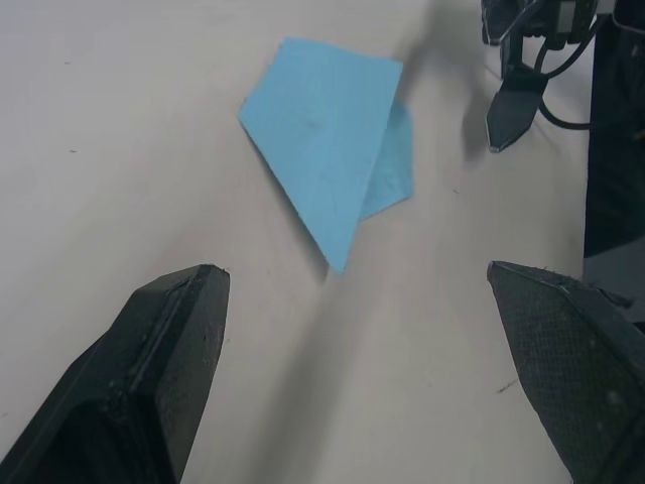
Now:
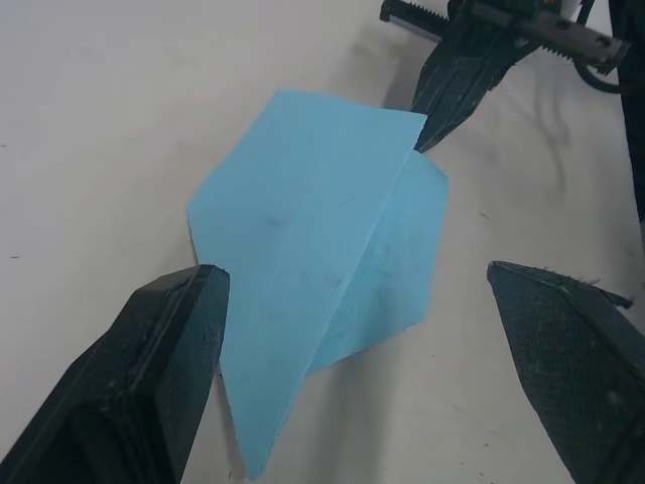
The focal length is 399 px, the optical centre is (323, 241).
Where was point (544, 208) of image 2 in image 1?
[517, 205]
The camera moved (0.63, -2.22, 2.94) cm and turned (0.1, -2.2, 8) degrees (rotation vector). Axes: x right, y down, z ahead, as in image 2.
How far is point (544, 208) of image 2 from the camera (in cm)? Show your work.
Match in image 1: (517, 205)
Lens distortion: small
With the camera's turn undone = (517, 205) rotated by (-0.1, 2.2, -8) degrees = (529, 177)
Shift in y = 177 - 208 = -31 px
Pixels from centre = 177 - 241 = -64 px
Depth = (focal length × move down - pixels from centre × move ahead) / shift = (399 × (-2.22) - (-64) × 2.94) / (-31) = (-885.78 - (-188.16)) / (-31) = -697.62 / (-31) = 22.5 cm
